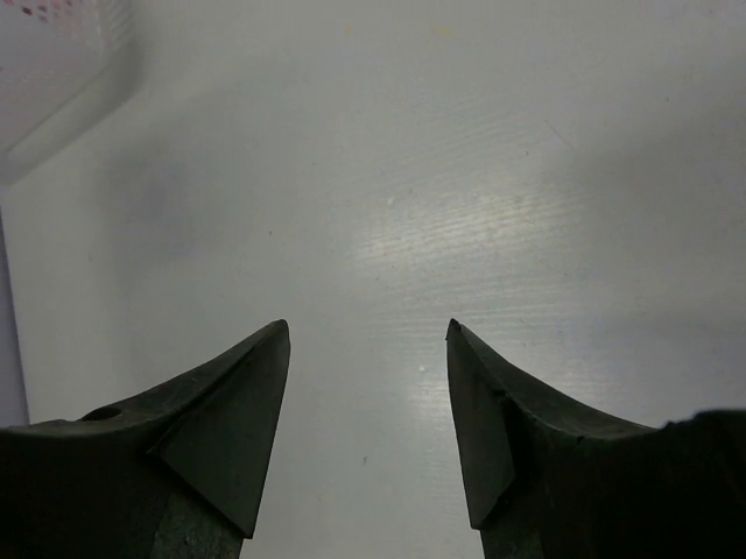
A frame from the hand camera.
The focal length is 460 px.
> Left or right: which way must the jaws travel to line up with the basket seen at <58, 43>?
From what I can see, left.
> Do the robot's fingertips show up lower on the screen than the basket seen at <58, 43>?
Yes.
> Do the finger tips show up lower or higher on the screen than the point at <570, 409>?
The finger tips are higher in the 2D image.
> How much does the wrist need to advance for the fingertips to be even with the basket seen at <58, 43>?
Looks like 13.1 in.
